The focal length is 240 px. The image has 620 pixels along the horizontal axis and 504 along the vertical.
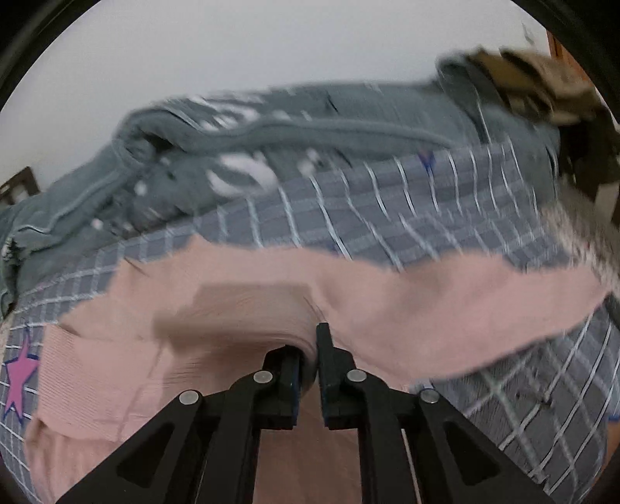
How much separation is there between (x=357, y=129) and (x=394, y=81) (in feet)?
1.495

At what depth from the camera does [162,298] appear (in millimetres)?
217

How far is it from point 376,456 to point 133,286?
0.292 m

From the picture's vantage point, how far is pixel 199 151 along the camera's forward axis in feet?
1.020

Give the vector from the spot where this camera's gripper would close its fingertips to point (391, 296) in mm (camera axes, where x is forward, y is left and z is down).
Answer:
(79, -78, -10)

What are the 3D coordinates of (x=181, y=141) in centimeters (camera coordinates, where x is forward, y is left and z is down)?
(30.2, 19.8, -20.5)

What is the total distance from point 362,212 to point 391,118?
0.191 metres

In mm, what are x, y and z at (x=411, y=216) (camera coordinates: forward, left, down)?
(283, -136, -69)

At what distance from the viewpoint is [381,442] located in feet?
0.162

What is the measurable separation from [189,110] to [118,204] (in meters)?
0.196

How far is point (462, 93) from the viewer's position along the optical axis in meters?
0.313

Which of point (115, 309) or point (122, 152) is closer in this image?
point (115, 309)

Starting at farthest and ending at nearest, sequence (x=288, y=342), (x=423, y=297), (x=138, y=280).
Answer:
1. (x=138, y=280)
2. (x=423, y=297)
3. (x=288, y=342)

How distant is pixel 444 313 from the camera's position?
18.1 cm

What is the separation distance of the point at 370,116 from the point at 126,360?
462mm

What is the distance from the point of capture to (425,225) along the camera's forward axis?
26.8cm

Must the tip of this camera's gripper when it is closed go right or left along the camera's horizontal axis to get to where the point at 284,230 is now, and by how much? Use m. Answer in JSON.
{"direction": "left", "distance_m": 0.026}

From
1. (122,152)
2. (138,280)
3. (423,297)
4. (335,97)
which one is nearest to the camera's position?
(423,297)

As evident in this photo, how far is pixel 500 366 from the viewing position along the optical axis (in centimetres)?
13.6

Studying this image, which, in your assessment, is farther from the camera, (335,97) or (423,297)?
(335,97)

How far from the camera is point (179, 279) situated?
0.233 m

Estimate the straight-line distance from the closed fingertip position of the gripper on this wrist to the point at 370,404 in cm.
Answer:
6.9

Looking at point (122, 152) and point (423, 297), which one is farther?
point (122, 152)

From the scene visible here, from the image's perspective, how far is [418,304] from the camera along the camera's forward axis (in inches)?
7.72

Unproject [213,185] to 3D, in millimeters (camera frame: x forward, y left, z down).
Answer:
(313, 135, -123)

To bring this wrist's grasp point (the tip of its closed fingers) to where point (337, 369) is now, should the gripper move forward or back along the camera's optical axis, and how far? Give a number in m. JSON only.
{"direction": "back", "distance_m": 0.042}

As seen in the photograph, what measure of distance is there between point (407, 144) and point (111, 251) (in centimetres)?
48.9
